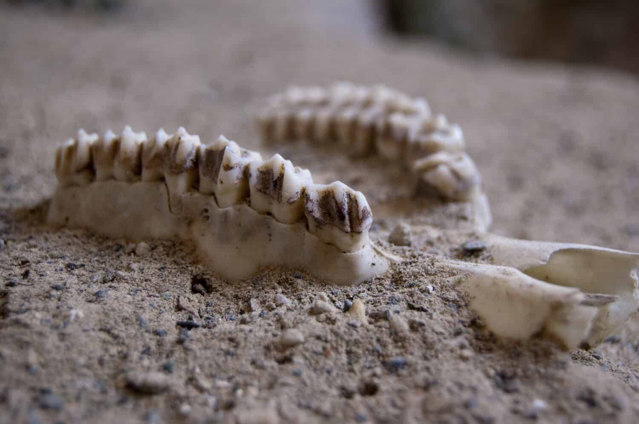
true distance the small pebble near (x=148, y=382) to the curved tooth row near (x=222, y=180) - 1.9 in
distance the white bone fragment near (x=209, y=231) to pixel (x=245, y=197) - 0.4 in
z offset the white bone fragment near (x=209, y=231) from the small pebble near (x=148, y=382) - 1.4 in
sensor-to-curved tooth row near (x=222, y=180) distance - 7.1 in
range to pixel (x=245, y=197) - 7.2 in
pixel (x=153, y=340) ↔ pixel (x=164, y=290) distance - 0.7 in
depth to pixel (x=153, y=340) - 6.4 in
